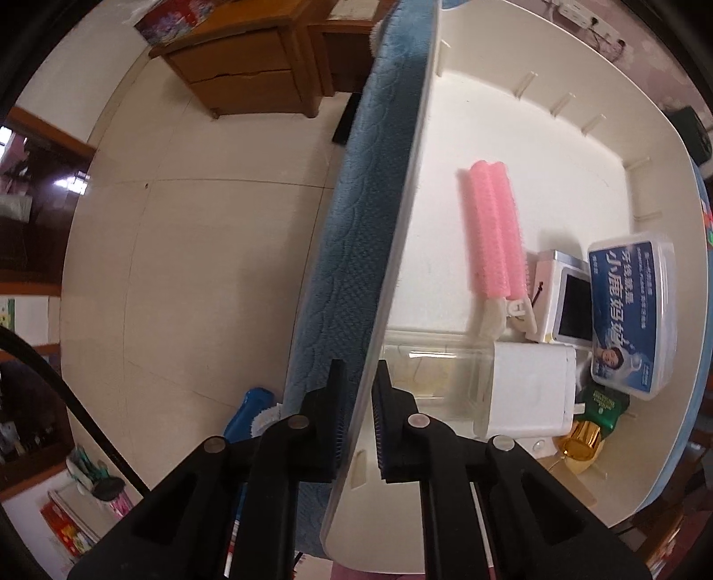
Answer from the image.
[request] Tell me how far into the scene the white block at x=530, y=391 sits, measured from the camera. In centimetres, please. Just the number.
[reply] 11.6
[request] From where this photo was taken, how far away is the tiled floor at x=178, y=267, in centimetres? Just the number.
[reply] 88.0
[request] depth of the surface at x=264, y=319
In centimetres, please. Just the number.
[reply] 87.0
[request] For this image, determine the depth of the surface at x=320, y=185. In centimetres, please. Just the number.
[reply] 87.7
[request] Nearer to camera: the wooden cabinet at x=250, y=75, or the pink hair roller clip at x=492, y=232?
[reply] pink hair roller clip
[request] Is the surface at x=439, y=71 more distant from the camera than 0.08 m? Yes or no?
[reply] yes
